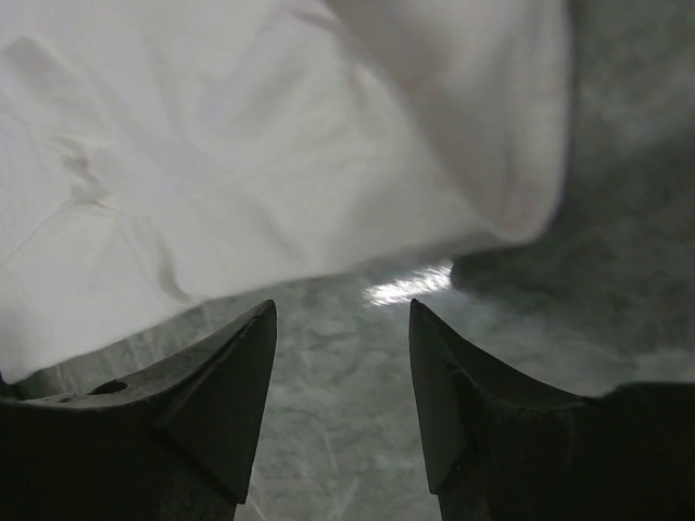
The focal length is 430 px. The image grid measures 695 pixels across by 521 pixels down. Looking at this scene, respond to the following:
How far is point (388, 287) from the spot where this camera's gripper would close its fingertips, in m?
0.032

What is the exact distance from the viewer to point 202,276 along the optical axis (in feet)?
0.709

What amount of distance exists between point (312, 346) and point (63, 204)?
21.3cm

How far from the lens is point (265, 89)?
0.155 m

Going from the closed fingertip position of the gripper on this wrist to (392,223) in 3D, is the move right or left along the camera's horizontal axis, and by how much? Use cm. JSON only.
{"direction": "right", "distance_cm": 1.9}

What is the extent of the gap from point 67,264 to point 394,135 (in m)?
0.295

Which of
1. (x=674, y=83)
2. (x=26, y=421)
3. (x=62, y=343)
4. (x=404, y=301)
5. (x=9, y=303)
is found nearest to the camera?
(x=26, y=421)

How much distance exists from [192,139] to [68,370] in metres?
0.355

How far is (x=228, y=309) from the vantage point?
0.788ft

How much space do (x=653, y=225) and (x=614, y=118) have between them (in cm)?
3.2

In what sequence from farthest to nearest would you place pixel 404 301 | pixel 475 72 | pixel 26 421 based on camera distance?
1. pixel 404 301
2. pixel 475 72
3. pixel 26 421

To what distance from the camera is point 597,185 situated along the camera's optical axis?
0.121 metres

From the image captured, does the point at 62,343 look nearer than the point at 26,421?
No

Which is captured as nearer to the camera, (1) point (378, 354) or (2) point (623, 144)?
(2) point (623, 144)

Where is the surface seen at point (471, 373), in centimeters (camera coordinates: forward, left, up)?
(8.4, -2.3, -2.3)

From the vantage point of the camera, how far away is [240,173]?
0.614 feet

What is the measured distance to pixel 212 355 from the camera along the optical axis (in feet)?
0.312

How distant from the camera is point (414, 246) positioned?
161 millimetres

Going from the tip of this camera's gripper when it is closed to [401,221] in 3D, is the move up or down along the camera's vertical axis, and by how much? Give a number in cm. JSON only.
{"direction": "up", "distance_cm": 3.2}

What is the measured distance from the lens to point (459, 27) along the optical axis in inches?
4.87

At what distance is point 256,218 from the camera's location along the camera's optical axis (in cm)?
19.2

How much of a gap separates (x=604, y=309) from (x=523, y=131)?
0.061m

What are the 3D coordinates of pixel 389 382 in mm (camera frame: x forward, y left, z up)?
(194, -15, -57)

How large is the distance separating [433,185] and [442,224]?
14mm

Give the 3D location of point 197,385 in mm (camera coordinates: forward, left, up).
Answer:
(78, 29, -24)

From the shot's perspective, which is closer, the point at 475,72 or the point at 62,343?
the point at 475,72

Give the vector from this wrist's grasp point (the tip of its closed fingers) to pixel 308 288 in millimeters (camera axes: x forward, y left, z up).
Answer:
(51, 17, 5)
